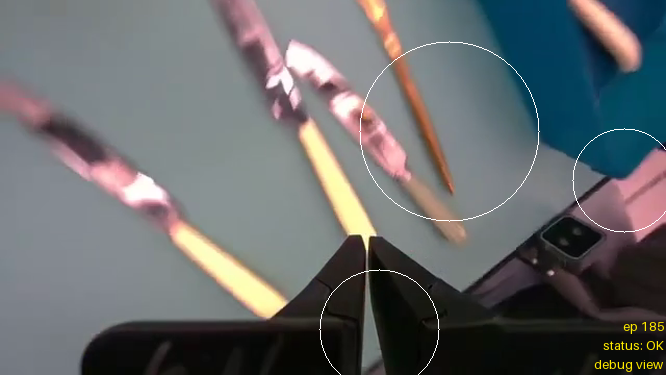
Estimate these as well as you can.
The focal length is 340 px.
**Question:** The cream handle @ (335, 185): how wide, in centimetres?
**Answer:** 1.9 centimetres

